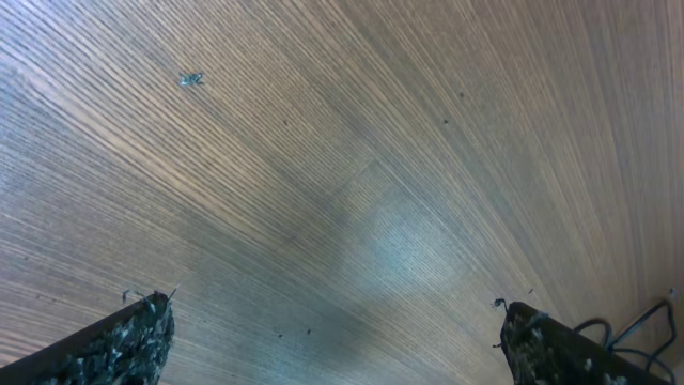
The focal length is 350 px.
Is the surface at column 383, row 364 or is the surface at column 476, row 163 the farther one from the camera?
surface at column 383, row 364
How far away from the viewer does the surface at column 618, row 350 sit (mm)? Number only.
575
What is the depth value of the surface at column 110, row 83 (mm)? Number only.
165
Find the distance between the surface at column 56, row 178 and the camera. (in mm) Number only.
172
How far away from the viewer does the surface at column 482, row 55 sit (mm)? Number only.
237
